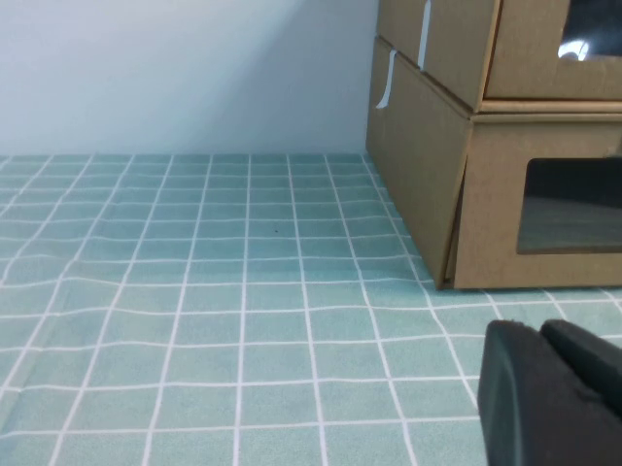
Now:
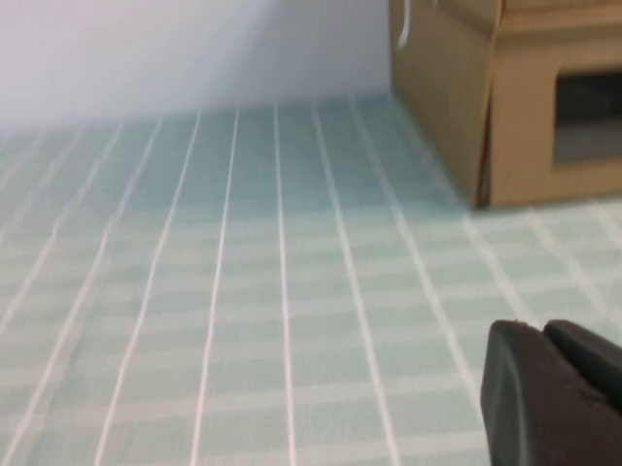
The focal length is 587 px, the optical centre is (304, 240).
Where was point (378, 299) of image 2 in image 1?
[336, 376]
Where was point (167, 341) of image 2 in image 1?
[114, 402]
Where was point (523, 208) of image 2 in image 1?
[483, 293]
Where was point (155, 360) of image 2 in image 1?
[99, 423]
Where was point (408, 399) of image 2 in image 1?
out of view
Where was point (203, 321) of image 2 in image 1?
[154, 384]
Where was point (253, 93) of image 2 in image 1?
[229, 142]
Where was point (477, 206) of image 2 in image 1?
[440, 287]
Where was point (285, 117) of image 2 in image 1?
[258, 171]
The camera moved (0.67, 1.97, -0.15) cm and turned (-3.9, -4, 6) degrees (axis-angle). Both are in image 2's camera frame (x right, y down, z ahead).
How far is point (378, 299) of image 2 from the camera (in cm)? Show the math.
Match in image 1: (336, 376)
Lens distortion: small
Without the rotation = (336, 376) rotated by (3.9, 4, -6) degrees = (388, 329)
Parallax in y = 329 − 299 = 30 px
Pixels from centre = 329 − 240 = 89 px
Depth = (focal length × move down − pixels from centre × move ahead) / parallax = (587 × 1.97 − 89 × (-0.15)) / 30 = (1156.39 − (-13.35)) / 30 = 1169.74 / 30 = 39.0 cm
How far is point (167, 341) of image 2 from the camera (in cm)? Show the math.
Match in image 1: (114, 402)
Lens distortion: small
Without the rotation = (114, 402) rotated by (3.9, 4, -6) degrees = (176, 373)
Parallax in y = 373 − 341 = 32 px
Pixels from centre = 373 − 240 = 133 px
Depth = (focal length × move down − pixels from centre × move ahead) / parallax = (587 × 1.97 − 133 × (-0.15)) / 32 = (1156.39 − (-19.95)) / 32 = 1176.34 / 32 = 36.8 cm
